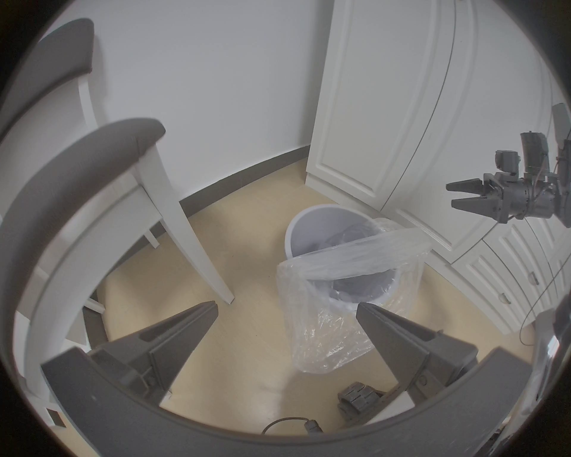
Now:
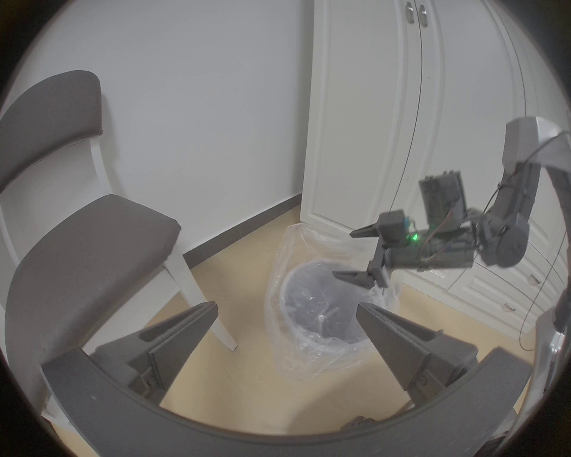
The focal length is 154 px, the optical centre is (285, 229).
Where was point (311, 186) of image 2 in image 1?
[322, 134]
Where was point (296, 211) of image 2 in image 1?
[303, 163]
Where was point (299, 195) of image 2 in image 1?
[306, 146]
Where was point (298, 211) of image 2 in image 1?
[304, 162]
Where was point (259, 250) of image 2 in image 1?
[260, 200]
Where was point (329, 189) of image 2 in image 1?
[342, 138]
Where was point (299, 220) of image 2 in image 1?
[305, 171]
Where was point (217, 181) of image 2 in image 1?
[218, 120]
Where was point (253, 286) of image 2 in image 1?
[253, 236]
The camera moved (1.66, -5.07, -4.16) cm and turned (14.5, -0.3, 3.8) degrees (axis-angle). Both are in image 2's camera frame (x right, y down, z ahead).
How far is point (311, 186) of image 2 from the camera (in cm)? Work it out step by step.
Same point in image 1: (322, 134)
Lens distortion: too large to triangulate
Depth by eye ≈ 68.6 cm
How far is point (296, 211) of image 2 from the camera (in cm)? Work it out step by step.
Same point in image 1: (303, 163)
Lens distortion: small
With the camera's turn undone = (303, 163) rotated by (-14.5, 0.3, -3.8) degrees = (300, 204)
Parallax in y = 204 - 211 = -7 px, too small to triangulate
Depth by eye ≈ 108.6 cm
